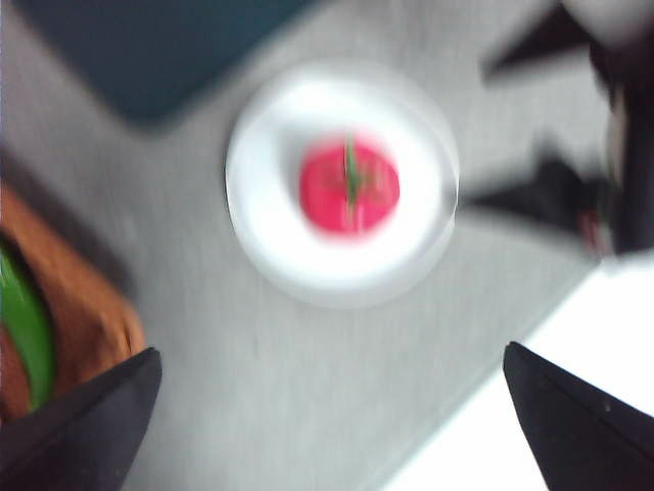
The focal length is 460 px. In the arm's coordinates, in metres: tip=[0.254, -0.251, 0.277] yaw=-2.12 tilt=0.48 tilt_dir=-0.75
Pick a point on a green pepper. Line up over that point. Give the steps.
Green pepper: at (24, 314)
Where the gripper would land: (305, 316)
Gap right in the picture ≈ -0.194 m
Gap up in the picture ≈ 0.005 m
Picture right, in the arm's axes = (cos(yaw), sin(yaw)) = (cos(-2.12), sin(-2.12)) = (-0.522, -0.853)
Picture up, in the arm's axes = (-sin(yaw), cos(yaw)) = (0.853, -0.522)
Move = gap right × picture right + gap up × picture up = -0.194 × (-0.522, -0.853) + 0.005 × (0.853, -0.522) = (0.106, 0.163) m
New position = tip + move = (0.254, -0.251) + (0.106, 0.163) = (0.360, -0.088) m
Distance to move = √(0.106² + 0.163²) = 0.194 m
Lined up before moving (within 0.02 m)? 0.194 ≥ 0.02, so no
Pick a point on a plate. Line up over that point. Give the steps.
Plate: at (328, 97)
Where the gripper would land: (305, 316)
Gap right in the picture ≈ 0.018 m
Gap up in the picture ≈ 0.177 m
Picture right, in the arm's axes = (cos(yaw), sin(yaw)) = (cos(-2.12), sin(-2.12)) = (-0.522, -0.853)
Picture up, in the arm's axes = (-sin(yaw), cos(yaw)) = (0.853, -0.522)
Move = gap right × picture right + gap up × picture up = 0.018 × (-0.522, -0.853) + 0.177 × (0.853, -0.522) = (0.142, -0.108) m
New position = tip + move = (0.254, -0.251) + (0.142, -0.108) = (0.396, -0.359) m
Distance to move = √(0.142² + (-0.108)²) = 0.178 m
Lined up before moving (within 0.02 m)? 0.178 ≥ 0.02, so no
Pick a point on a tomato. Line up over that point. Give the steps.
Tomato: at (348, 179)
Where the gripper would land: (305, 316)
Gap right in the picture ≈ 0.032 m
Gap up in the picture ≈ 0.104 m
Picture right, in the arm's axes = (cos(yaw), sin(yaw)) = (cos(-2.12), sin(-2.12)) = (-0.522, -0.853)
Picture up, in the arm's axes = (-sin(yaw), cos(yaw)) = (0.853, -0.522)
Move = gap right × picture right + gap up × picture up = 0.032 × (-0.522, -0.853) + 0.104 × (0.853, -0.522) = (0.072, -0.082) m
New position = tip + move = (0.254, -0.251) + (0.072, -0.082) = (0.326, -0.333) m
Distance to move = √(0.072² + (-0.082)²) = 0.109 m
Lined up before moving (within 0.02 m)? 0.109 ≥ 0.02, so no
